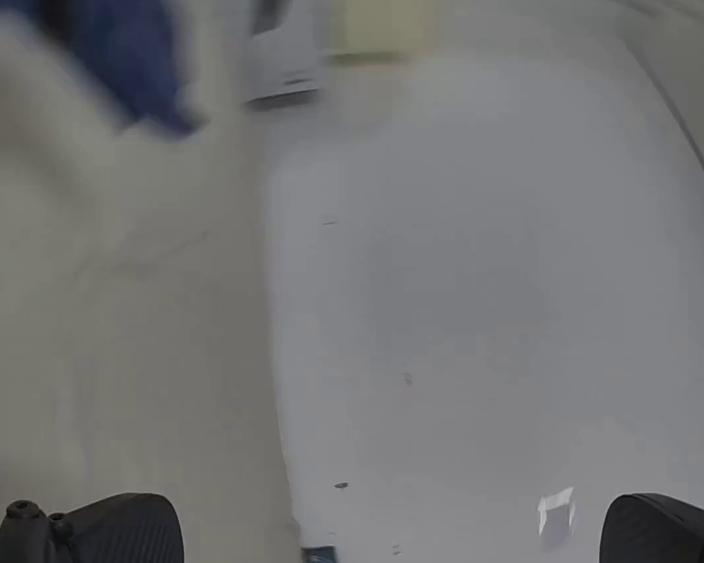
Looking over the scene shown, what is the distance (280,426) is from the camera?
1.209 m

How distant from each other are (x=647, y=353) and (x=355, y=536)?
4.866ft

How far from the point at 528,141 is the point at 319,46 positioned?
1.119 m

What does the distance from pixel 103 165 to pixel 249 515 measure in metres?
0.838

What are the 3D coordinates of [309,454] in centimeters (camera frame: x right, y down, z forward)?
(-15.2, 58.1, 118.2)

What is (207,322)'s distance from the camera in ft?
2.206

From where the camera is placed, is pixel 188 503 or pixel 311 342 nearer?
pixel 188 503

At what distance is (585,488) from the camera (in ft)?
3.747

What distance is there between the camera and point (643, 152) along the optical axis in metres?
1.777

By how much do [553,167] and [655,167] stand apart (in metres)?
0.858

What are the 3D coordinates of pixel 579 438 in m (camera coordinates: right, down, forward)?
(0.894, 0.612, 1.214)

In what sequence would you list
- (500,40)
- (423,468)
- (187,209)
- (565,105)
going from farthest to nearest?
(500,40), (565,105), (423,468), (187,209)

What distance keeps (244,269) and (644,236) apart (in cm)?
188.5

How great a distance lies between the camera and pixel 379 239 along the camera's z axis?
146.3cm

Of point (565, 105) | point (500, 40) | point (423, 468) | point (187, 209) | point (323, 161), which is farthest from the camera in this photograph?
point (500, 40)

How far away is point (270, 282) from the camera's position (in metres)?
1.386

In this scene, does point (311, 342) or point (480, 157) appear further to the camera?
point (480, 157)

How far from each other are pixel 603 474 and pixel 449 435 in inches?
28.30

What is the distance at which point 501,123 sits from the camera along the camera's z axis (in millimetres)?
1728

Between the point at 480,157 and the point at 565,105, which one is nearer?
the point at 480,157

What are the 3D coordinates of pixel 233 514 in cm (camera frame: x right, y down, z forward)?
(-26.5, 48.8, 67.8)

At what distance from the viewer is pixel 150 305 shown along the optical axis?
45.1cm

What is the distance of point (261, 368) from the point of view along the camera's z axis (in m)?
1.151
